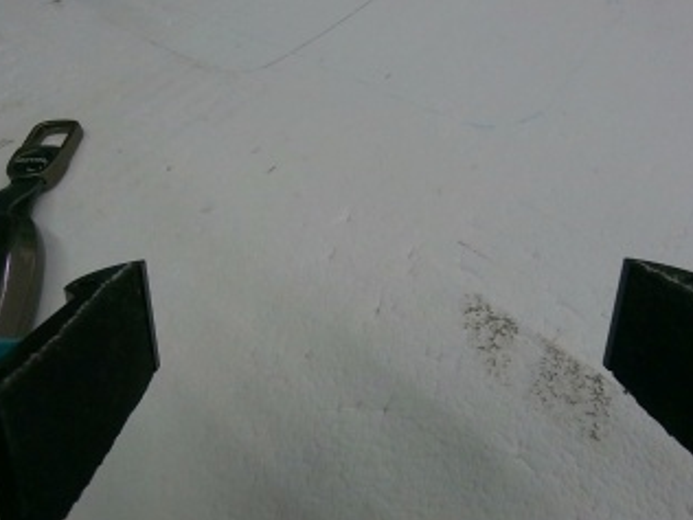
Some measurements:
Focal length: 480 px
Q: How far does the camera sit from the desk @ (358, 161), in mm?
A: 204 millimetres
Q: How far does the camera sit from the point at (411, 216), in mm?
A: 186 millimetres
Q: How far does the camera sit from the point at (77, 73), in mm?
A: 246 millimetres
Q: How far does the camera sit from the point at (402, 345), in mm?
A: 152 millimetres
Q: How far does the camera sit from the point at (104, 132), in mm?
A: 216 millimetres
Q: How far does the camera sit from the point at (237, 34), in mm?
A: 270 millimetres
